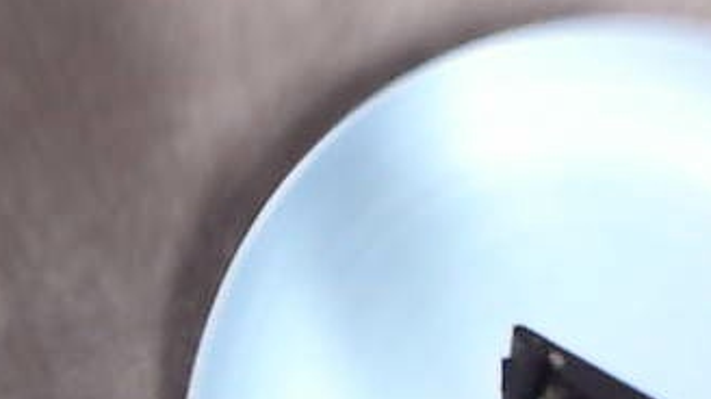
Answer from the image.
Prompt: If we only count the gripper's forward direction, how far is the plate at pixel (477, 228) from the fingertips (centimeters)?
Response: 10.1

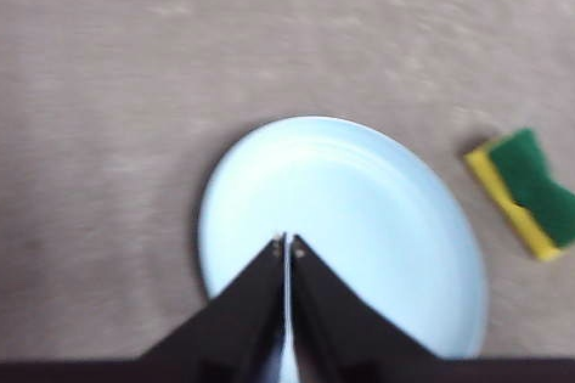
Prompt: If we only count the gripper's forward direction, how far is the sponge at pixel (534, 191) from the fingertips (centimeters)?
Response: 30.0

